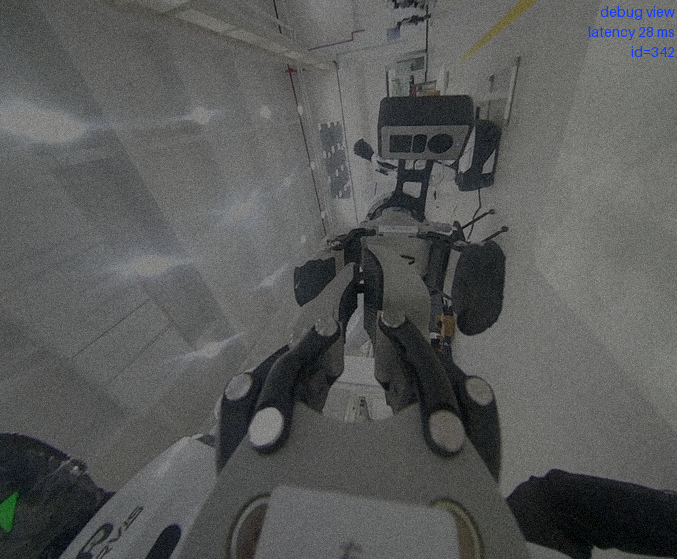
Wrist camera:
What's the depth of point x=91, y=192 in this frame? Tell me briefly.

The camera sees point x=91, y=192 at a depth of 11.3 ft.

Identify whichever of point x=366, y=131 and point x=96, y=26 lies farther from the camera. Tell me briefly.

For point x=366, y=131 versus point x=96, y=26, the deeper object is point x=366, y=131.

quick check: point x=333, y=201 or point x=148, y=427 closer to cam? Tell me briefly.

Comparing how far point x=333, y=201 and point x=148, y=427 are from the camera, the nearer is point x=148, y=427.

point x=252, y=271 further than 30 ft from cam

no

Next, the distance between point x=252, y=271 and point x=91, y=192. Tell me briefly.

As the crow flies, point x=252, y=271 to point x=91, y=192 is 9.2 ft.

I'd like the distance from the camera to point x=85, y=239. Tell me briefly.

Point x=85, y=239 lies at roughly 11.2 ft from the camera.

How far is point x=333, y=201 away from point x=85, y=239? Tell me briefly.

Between point x=333, y=201 and point x=85, y=239, the distance is 20.1 ft.

